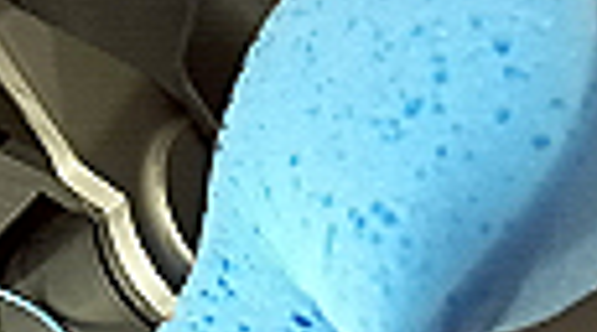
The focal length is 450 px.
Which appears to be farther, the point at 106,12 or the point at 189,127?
the point at 106,12

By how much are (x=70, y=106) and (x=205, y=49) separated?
7.2 cm

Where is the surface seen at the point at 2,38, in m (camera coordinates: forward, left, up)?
(0.206, 0.135, 0.058)

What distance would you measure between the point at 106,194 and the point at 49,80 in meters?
0.061

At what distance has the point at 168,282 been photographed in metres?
0.191

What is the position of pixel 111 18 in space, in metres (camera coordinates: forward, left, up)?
(0.338, 0.140, 0.111)

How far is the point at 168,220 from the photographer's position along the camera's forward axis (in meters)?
0.196

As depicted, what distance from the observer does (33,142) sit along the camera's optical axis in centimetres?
19.5

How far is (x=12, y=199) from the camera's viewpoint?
0.209 m

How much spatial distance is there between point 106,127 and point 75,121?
0.042 feet

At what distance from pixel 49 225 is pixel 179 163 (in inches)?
3.20

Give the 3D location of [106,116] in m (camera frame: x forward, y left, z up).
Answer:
(0.208, 0.088, 0.023)

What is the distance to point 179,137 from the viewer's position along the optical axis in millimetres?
221

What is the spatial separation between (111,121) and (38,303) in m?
0.107

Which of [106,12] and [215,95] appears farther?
[106,12]

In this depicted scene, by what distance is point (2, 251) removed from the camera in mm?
258

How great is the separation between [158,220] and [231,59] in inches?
3.70

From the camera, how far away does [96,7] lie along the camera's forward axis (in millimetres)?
347

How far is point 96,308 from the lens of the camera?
21.4 cm

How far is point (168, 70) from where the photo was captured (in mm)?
311
